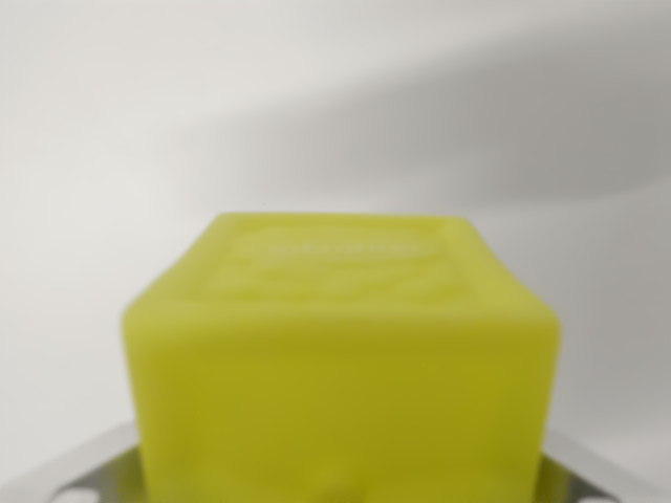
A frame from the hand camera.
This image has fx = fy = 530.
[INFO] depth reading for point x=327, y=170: 24 cm.
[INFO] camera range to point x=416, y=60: 23 cm.
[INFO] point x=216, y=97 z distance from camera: 24 cm.
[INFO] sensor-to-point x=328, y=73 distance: 23 cm.
